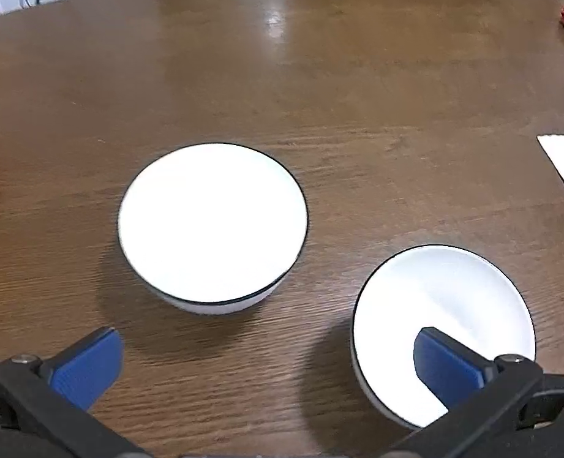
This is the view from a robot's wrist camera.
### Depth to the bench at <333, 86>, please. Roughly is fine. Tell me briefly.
Maybe 0.44m.

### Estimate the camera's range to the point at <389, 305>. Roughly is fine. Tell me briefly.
Roughly 0.27m from the viewpoint.

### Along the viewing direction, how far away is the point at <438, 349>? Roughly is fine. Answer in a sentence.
Its depth is about 0.12m.

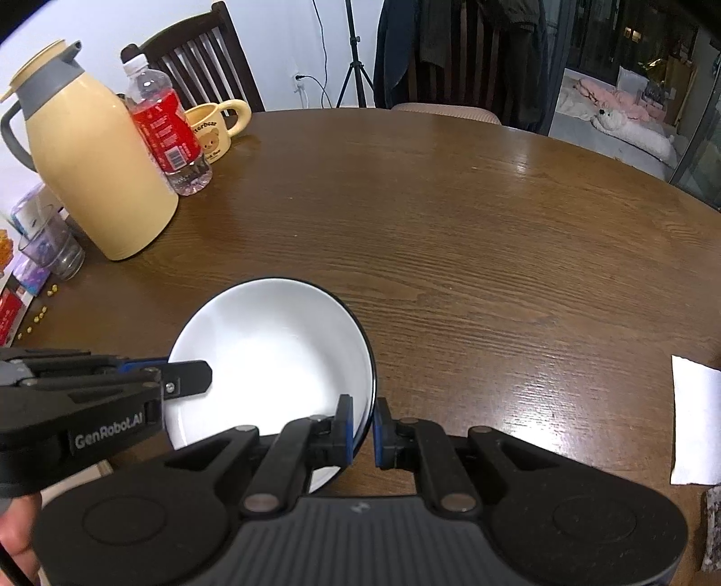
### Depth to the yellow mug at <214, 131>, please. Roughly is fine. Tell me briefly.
Maybe 0.41m.

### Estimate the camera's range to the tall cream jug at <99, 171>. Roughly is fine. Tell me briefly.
Roughly 0.26m from the viewpoint.

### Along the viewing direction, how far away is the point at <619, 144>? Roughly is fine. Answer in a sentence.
Its depth is about 1.62m.

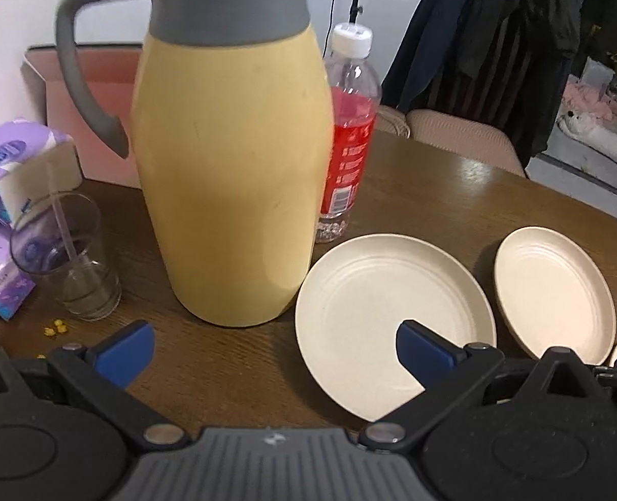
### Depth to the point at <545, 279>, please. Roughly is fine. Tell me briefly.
Maybe 0.41m.

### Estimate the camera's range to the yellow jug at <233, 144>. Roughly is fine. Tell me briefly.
Roughly 0.19m from the viewpoint.

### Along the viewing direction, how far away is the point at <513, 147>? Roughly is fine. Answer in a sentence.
Its depth is about 1.06m.

